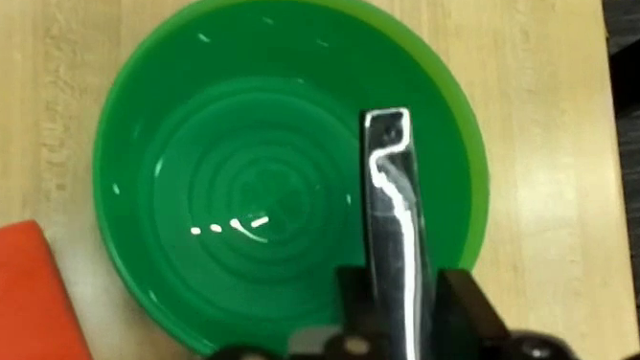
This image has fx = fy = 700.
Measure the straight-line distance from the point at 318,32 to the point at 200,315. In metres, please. 0.100 m
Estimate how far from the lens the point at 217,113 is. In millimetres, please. 250 mm
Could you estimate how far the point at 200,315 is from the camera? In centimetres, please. 22.3 cm
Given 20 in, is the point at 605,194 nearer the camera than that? Yes
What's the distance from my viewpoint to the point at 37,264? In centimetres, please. 19.7 cm
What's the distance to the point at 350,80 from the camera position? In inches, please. 9.7 in
